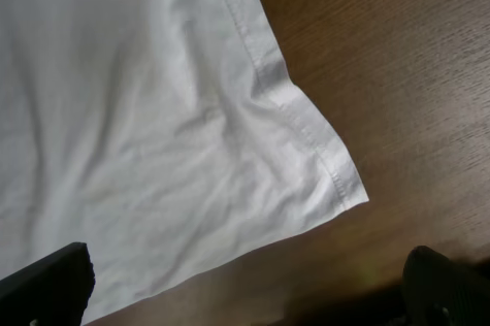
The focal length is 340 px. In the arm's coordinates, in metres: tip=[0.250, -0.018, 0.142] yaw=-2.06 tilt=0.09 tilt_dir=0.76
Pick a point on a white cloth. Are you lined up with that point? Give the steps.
White cloth: pixel (125, 135)
Going straight down, the gripper lands at: (267, 104)
Error right in the picture: about -0.107 m
Error up in the picture: about -0.029 m
Picture right, in the arm's axes = (cos(yaw), sin(yaw)) = (cos(-2.06), sin(-2.06)) = (-0.470, -0.883)
Picture up, in the arm's axes = (-sin(yaw), cos(yaw)) = (0.883, -0.470)
Move = error right * picture right + error up * picture up = -0.107 * (-0.470, -0.883) + (-0.029) * (0.883, -0.470) = (0.025, 0.108) m
New position = tip + move = (0.250, -0.018) + (0.025, 0.108) = (0.275, 0.090) m
Length of the move = sqrt(0.025^2 + 0.108^2) = 0.111 m
Lined up (within 0.02 m)? 0.111 >= 0.02, so no
